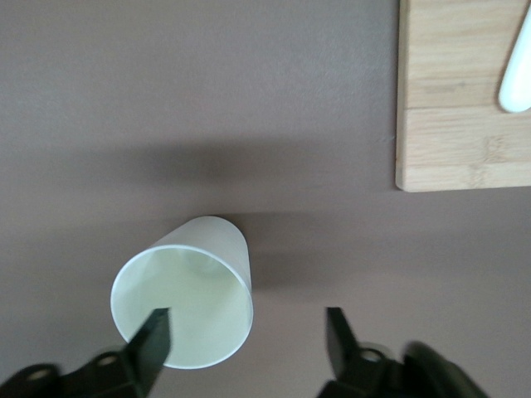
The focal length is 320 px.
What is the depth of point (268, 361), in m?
0.271
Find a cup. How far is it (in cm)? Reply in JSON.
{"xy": [194, 273], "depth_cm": 24.4}
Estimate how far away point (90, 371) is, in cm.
10.3
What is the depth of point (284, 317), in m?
0.259
